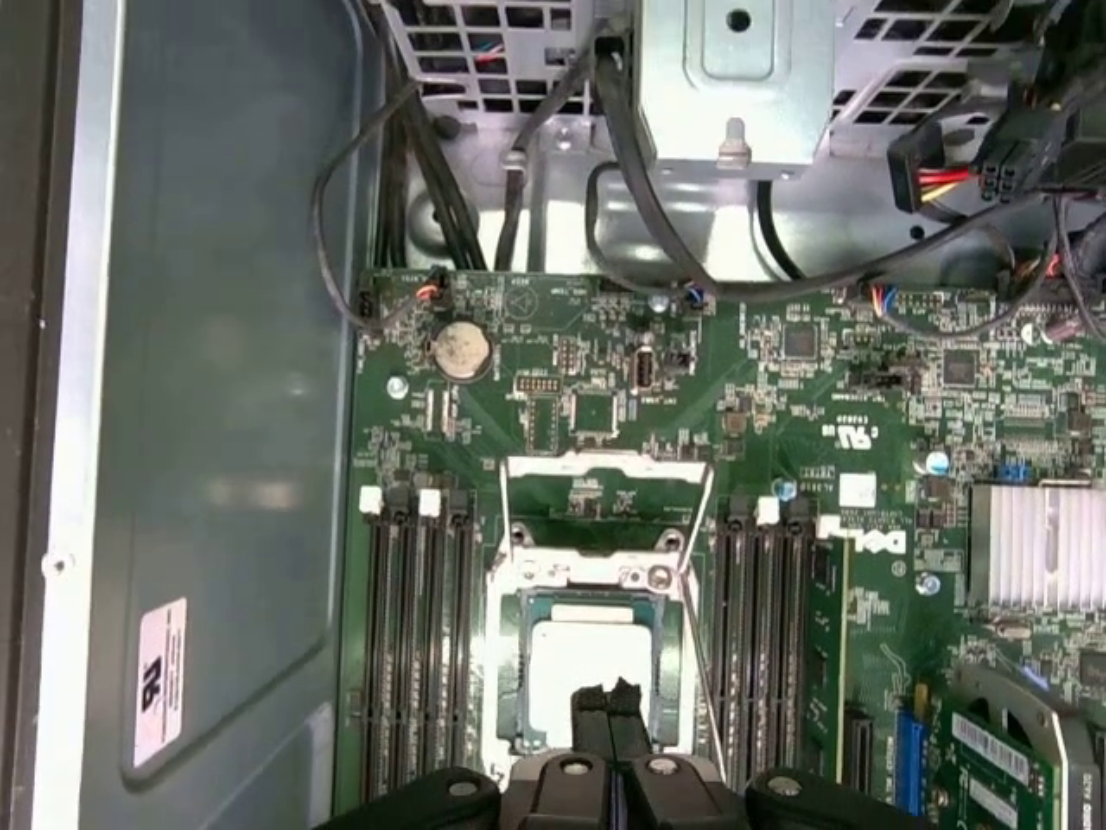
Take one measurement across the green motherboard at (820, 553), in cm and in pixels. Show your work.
Real size ≈ 26.2 cm
Edges: (348, 540), (1087, 561)
Apparent size = √((1087 - 348)² + (561 - 540)²) = 739 px
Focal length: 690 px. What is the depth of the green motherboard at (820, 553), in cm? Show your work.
Distance = focal length × real size / apparent size = 690 × 26.2 / 739 = 24.5 cm
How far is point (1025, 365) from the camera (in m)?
0.246
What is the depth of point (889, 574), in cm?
24.6
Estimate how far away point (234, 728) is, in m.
0.173
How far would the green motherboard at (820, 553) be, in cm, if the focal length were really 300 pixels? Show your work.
Distance = focal length × real size / apparent size = 300 × 26.2 / 739 = 10.6 cm
